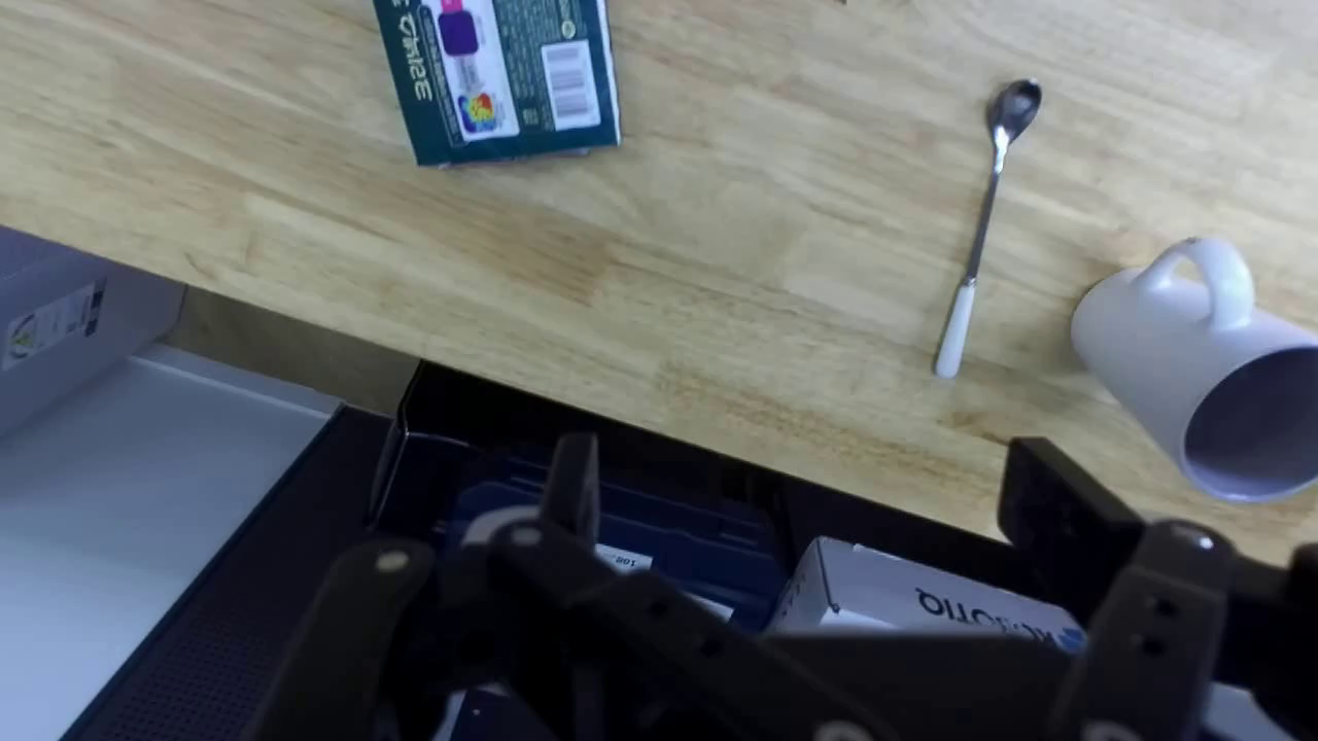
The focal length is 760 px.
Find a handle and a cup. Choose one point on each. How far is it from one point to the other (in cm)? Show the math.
Handle: pixel (959, 322), depth ≈ 45.5 cm
Cup: pixel (1206, 363), depth ≈ 34.6 cm
Difference across the image ≈ 7.5 cm
Depth difference = 45.5 - 34.6 = 10.9 cm
Distance = √(difference across the image² + depth difference²) = √(7.5² + 10.9²) = 13.2 cm
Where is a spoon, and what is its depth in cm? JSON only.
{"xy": [1013, 109], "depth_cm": 39.0}
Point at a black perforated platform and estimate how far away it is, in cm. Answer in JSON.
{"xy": [185, 691], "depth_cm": 79.4}
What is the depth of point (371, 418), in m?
1.27
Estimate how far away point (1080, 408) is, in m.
0.48
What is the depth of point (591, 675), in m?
0.10
